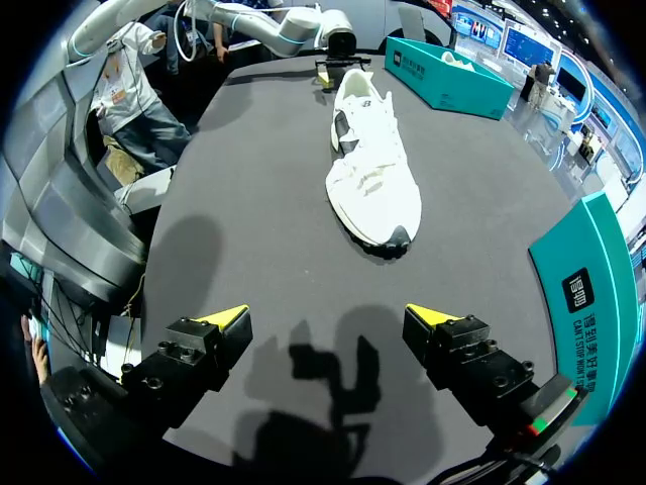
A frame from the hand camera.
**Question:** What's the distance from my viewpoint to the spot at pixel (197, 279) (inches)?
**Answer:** Estimated at 9.3 in.

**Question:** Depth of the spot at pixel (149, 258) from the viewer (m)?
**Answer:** I'd say 0.250 m.

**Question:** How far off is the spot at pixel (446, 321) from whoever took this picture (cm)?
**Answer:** I'd estimate 7.9 cm.

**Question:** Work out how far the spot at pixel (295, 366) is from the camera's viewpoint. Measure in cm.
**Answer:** 18.7 cm, roughly.

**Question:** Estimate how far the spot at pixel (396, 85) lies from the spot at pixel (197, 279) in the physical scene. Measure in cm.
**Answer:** Estimated: 69.9 cm.

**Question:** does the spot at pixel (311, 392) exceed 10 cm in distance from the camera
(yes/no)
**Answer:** yes

